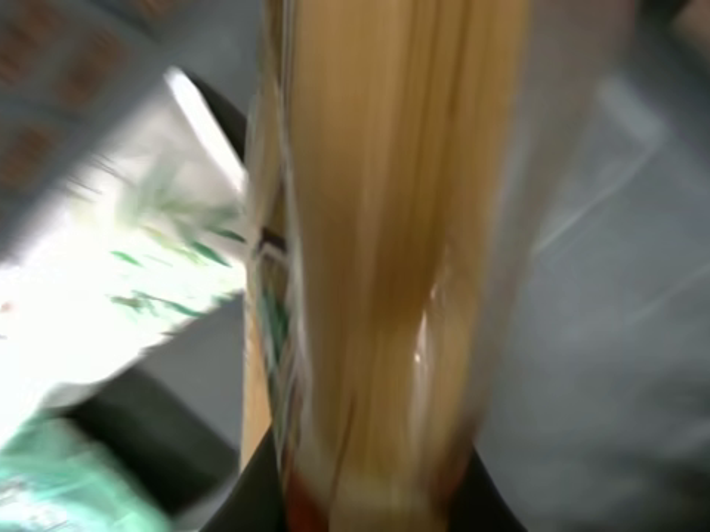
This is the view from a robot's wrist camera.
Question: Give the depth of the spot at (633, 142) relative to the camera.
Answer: ~14.4 cm

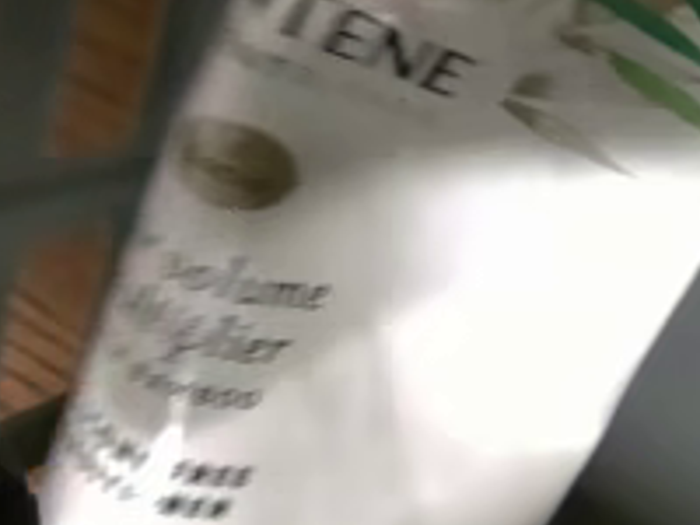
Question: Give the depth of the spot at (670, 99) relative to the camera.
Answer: ~10.1 cm

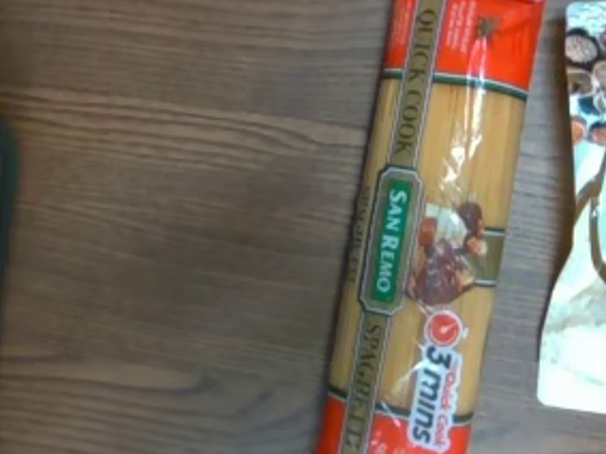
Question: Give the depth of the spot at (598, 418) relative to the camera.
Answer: ~40.0 cm

